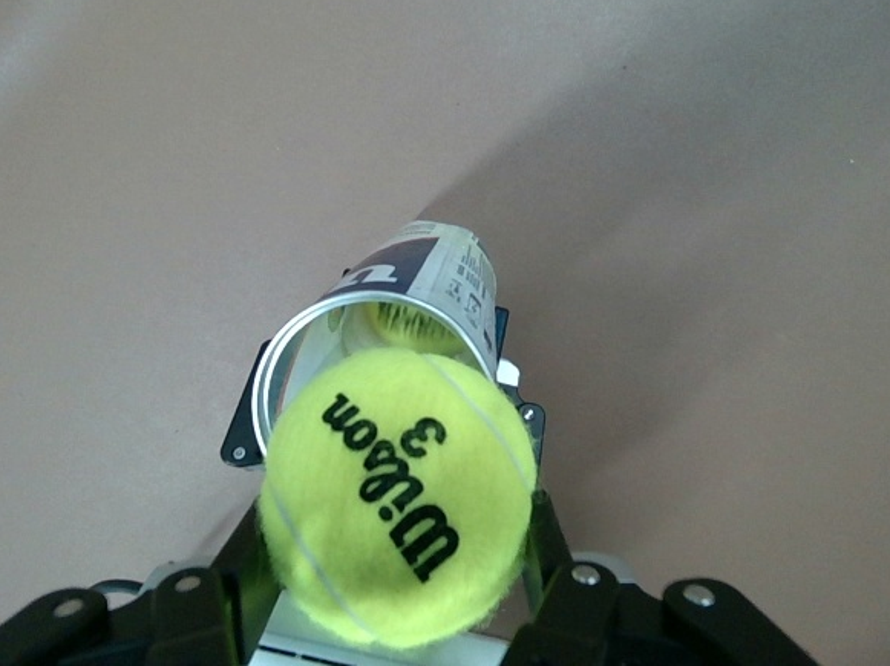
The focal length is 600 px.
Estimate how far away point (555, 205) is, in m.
0.361
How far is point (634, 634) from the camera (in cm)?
10.2
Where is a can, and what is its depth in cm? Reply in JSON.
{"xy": [432, 268], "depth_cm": 21.6}
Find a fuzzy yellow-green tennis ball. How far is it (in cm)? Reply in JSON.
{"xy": [402, 473], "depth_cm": 12.7}
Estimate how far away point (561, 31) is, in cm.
33.8
